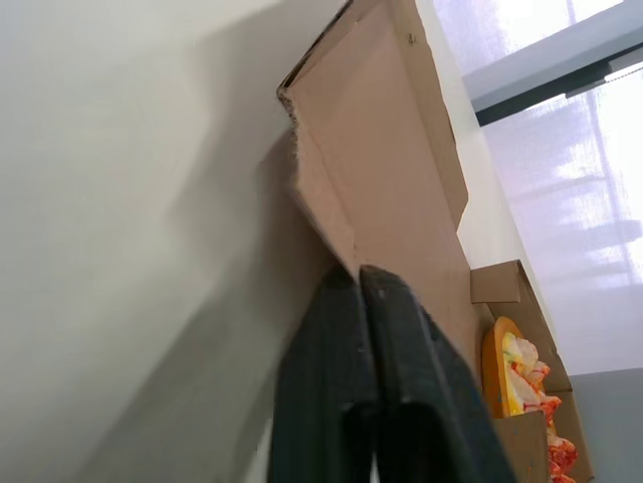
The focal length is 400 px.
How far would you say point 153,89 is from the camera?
8.6 centimetres

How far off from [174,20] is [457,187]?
0.239 m

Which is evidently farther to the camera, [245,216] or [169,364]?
[245,216]

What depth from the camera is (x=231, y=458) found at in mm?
77

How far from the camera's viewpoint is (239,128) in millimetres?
103

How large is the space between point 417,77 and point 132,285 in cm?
24.3

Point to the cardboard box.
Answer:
(392,171)

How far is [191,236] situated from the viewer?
0.268 ft

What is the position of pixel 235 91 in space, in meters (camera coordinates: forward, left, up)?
(0.106, 0.023, 0.040)

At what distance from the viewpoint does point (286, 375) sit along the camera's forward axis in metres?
0.065

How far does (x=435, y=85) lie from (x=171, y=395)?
26.3 cm

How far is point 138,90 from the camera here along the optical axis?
83mm

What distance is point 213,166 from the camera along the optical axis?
0.092 meters

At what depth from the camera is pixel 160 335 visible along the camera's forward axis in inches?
2.85

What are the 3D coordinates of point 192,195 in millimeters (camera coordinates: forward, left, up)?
(85, 28, 10)

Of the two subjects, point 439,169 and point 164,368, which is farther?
point 439,169

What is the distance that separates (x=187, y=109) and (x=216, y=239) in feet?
0.104

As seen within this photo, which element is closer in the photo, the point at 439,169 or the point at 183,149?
the point at 183,149
